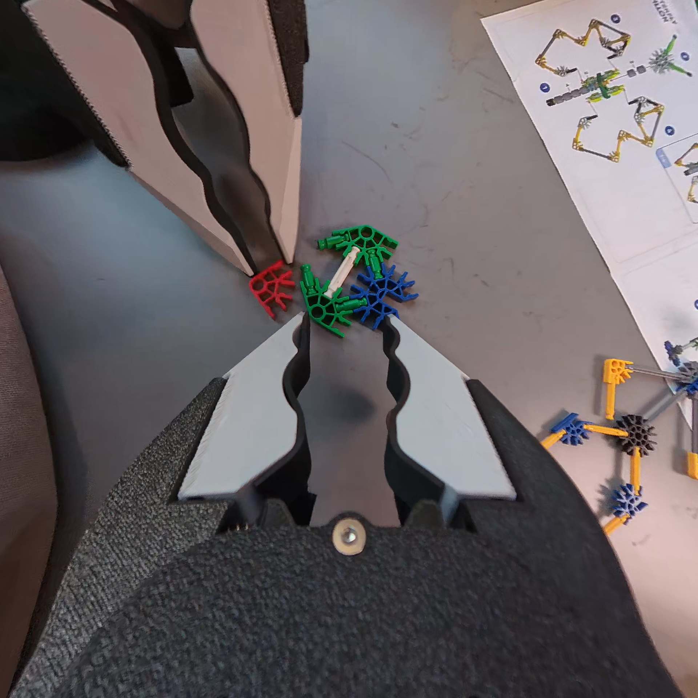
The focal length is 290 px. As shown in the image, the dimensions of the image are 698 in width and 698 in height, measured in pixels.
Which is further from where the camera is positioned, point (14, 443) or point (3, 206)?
point (3, 206)

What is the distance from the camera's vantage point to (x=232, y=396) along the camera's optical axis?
0.285 ft

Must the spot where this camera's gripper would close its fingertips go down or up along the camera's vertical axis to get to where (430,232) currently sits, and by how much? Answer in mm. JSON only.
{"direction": "up", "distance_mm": 55}

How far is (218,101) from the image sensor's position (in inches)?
6.77

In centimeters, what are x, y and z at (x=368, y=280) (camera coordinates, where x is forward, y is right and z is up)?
(16.2, 1.1, 3.8)

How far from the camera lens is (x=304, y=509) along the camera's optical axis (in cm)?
15.0

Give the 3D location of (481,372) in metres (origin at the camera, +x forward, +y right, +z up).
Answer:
(0.167, 0.075, -0.013)

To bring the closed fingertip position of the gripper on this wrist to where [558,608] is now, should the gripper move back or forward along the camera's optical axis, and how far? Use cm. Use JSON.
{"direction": "back", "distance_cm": 10.9}

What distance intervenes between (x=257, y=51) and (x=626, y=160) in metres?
0.232

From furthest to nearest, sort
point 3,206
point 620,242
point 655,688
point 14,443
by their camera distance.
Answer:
point 620,242, point 3,206, point 14,443, point 655,688

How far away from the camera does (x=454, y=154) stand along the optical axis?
0.182 meters

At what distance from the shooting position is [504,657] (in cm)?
3.9

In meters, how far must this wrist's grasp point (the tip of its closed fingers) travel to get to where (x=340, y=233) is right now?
0.052

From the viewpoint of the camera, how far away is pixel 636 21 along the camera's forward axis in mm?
203

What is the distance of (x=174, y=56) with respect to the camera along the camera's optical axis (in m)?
0.130

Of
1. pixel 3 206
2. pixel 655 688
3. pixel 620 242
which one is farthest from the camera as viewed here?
pixel 620 242

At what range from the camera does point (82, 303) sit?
15.2cm

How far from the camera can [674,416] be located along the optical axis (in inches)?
6.83

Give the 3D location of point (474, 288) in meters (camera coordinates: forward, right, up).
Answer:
(0.172, 0.074, 0.036)

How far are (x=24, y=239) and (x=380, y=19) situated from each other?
24.7 centimetres

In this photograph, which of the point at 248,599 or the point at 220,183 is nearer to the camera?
the point at 248,599

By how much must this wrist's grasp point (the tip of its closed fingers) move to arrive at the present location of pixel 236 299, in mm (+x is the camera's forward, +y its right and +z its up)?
(7, -61, 13)

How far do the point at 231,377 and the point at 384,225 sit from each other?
5.01 inches

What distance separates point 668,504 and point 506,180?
0.211 m

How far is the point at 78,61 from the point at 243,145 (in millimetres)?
89

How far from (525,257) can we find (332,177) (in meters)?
0.126

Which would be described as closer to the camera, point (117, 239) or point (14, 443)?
point (14, 443)
